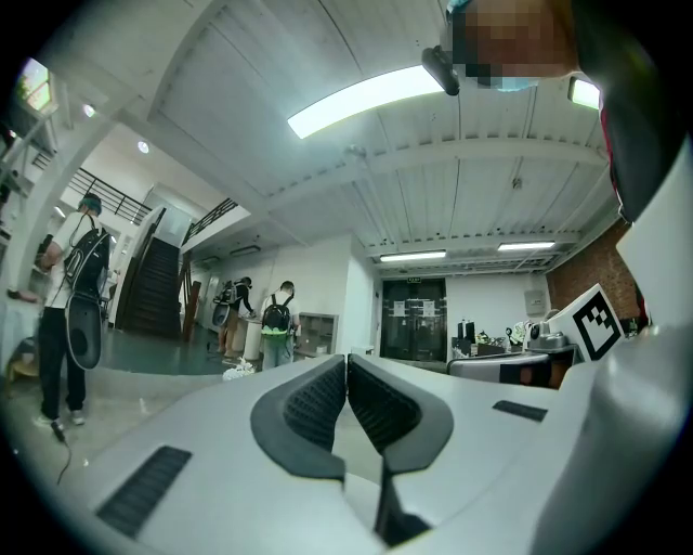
pixel (x=309, y=244) → pixel (x=471, y=168) length (metres) = 3.10
camera proximity pixel (x=471, y=168) vs pixel (x=270, y=239) = pixel (x=471, y=168)
pixel (x=391, y=352) to pixel (x=229, y=218) depth separation (metres) = 1.81
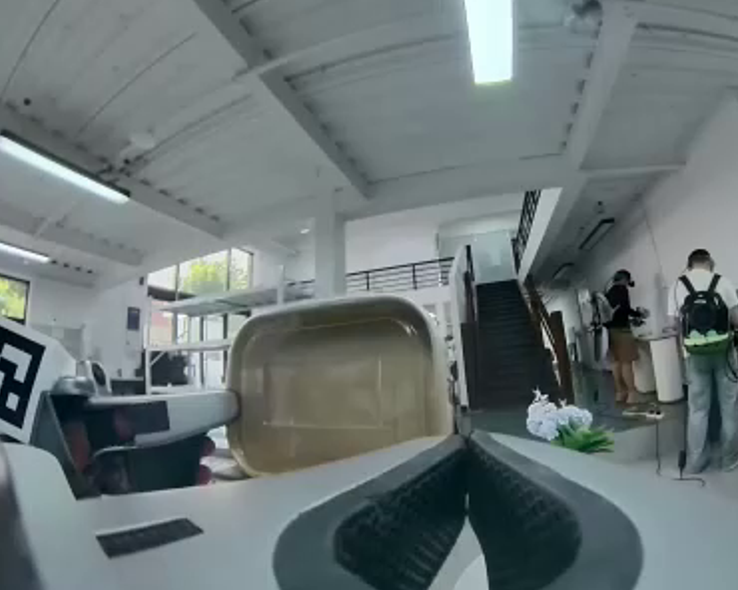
pixel (x=593, y=407) → pixel (x=302, y=409) length (metres) = 3.86
camera proximity pixel (x=302, y=409) vs pixel (x=593, y=407) = pixel (x=302, y=409)
pixel (x=619, y=228) to pixel (x=671, y=262) depth separation (metres) = 1.16
